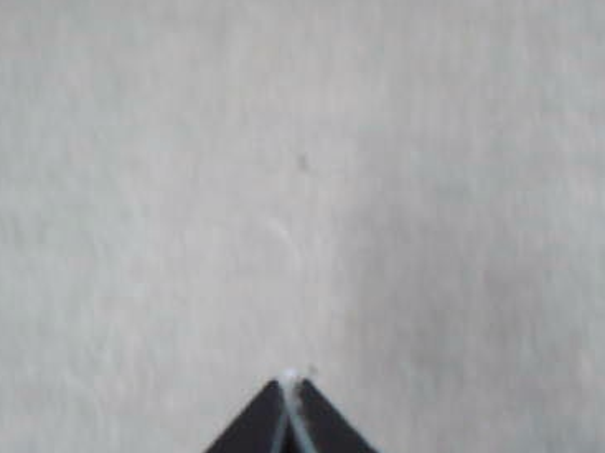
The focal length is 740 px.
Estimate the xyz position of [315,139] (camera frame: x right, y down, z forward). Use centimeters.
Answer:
(0.8, -5.0, 43.0)

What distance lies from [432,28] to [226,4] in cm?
13.2

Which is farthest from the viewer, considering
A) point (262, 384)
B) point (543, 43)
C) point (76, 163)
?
point (543, 43)

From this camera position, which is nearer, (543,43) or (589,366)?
(589,366)

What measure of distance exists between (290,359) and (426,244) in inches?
4.09

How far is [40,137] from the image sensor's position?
395 millimetres

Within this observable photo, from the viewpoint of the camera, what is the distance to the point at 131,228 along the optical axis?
38.4cm

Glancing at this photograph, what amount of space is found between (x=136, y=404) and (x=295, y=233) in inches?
4.85

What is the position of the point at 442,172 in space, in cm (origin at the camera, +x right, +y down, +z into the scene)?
(8.2, -3.2, 43.8)

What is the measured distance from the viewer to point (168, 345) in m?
0.363

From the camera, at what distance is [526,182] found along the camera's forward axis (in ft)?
1.465

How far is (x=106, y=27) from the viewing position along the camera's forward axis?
432mm

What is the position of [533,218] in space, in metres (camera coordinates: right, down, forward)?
(0.135, -0.005, 0.437)

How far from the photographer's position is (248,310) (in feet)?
1.242

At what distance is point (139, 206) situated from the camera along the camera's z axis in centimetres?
39.1

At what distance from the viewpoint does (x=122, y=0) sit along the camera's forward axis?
44.2 cm

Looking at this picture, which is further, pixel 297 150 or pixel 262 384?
pixel 297 150

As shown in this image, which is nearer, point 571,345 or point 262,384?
point 262,384

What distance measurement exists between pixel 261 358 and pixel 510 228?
0.167m

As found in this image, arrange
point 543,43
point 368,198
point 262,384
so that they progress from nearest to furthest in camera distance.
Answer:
point 262,384, point 368,198, point 543,43

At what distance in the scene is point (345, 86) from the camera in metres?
0.449

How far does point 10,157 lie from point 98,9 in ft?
0.354

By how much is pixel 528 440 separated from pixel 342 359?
104 millimetres
